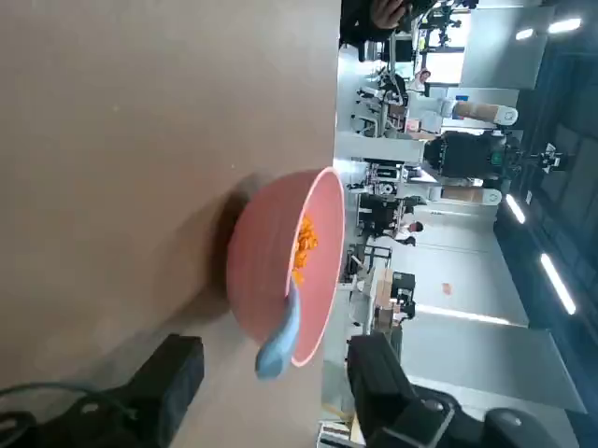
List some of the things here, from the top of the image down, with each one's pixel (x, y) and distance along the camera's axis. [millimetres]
orange food piece: [306, 241], 289 mm
pink bowl: [261, 248], 196 mm
cardboard box: [384, 284], 2504 mm
blue spoon: [274, 357], 142 mm

